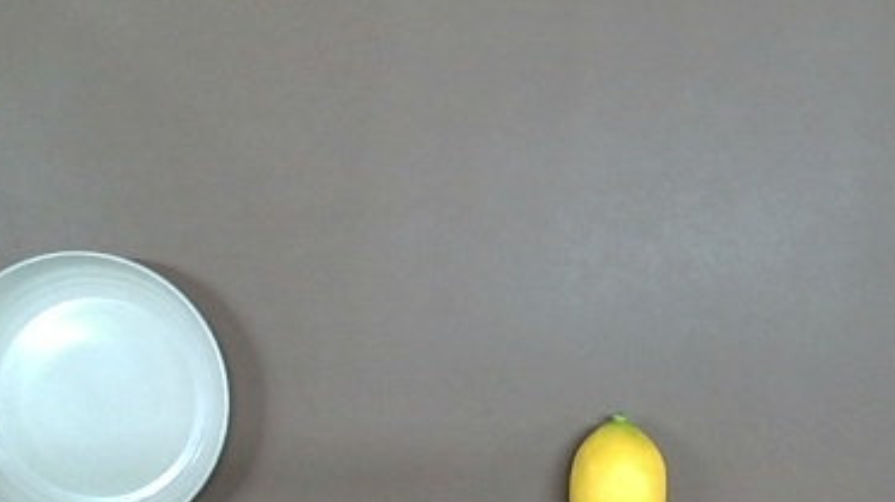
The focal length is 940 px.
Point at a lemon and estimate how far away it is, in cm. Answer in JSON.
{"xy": [618, 464], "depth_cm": 59.4}
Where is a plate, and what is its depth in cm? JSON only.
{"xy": [78, 384], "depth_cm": 63.2}
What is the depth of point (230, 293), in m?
0.637
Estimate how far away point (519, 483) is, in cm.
64.9
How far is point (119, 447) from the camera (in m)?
0.634
